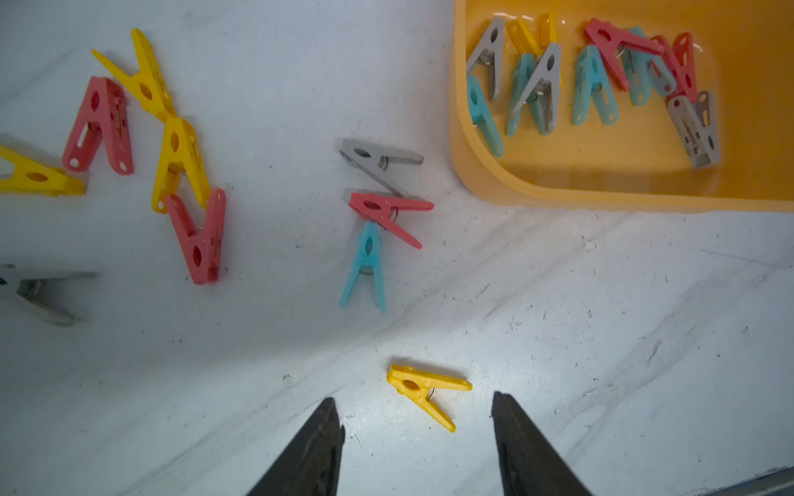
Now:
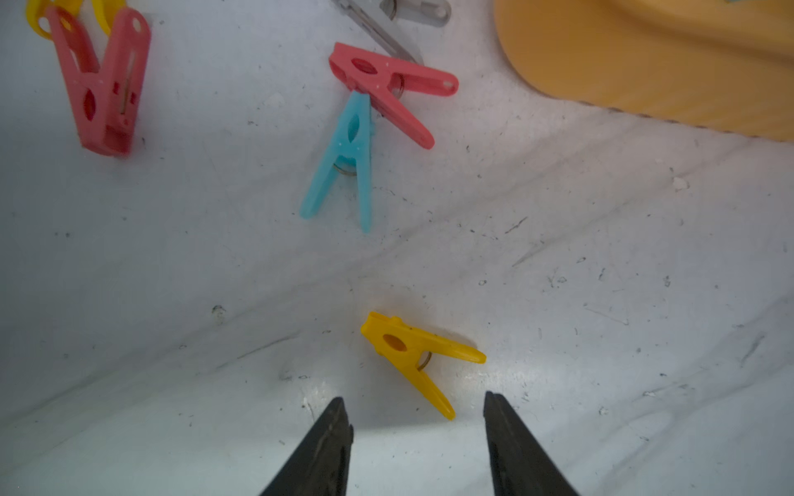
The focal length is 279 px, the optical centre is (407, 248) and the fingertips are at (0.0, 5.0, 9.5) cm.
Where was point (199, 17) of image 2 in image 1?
[257, 182]
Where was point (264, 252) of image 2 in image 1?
[315, 333]
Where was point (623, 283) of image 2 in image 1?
[560, 319]
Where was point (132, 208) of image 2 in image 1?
[223, 315]
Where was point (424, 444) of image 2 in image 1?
[437, 452]
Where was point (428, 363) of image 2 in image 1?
[433, 395]
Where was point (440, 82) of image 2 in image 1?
[421, 207]
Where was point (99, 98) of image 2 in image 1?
[203, 250]
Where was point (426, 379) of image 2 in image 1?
[433, 406]
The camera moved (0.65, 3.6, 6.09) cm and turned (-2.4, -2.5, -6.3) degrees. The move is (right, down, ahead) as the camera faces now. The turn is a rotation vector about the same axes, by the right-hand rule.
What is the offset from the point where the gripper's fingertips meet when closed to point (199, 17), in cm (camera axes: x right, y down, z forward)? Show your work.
Same point in image 1: (257, 182)
Lens distortion: small
Without the rotation = (257, 182) rotated by (2.4, 2.5, 6.3) degrees = (279, 156)
Parallax in y = 156 - 17 = 139 px
Pixels from centre = 156 - 248 = -92 px
Depth = (focal length * move down - pixels from centre * move ahead) / parallax = (279 * 3.6 - (-92) * 6.09) / 139 = (1004.4 - (-560.28)) / 139 = 1564.68 / 139 = 11.3 cm
Right of the camera ≈ -8.5 cm
Down from the camera ≈ -8.8 cm
From the fingertips = (right, down, depth) - fingertips = (-8.5, -8.8, 11.3) - (0.0, 5.0, 9.5) = (-8.5, -13.8, 1.8) cm
If I closed now, would that point be between the fingertips? no
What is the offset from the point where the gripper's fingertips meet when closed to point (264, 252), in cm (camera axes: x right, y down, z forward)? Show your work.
Same point in image 1: (315, 333)
Lens distortion: small, but non-square pixels can throw off triangulation
Estimated depth ≈ 12.3 cm
Right of the camera = (x - centre x) * depth / focal length = (264 - 407) * 12.3 / 279 = -6.3 cm
Down from the camera = (y - centre y) * depth / focal length = (252 - 248) * 12.3 / 279 = 0.2 cm
From the fingertips = (right, down, depth) - fingertips = (-6.3, 0.2, 12.3) - (0.0, 5.0, 9.5) = (-6.3, -4.8, 2.8) cm
If I closed now, would that point be between the fingertips? no
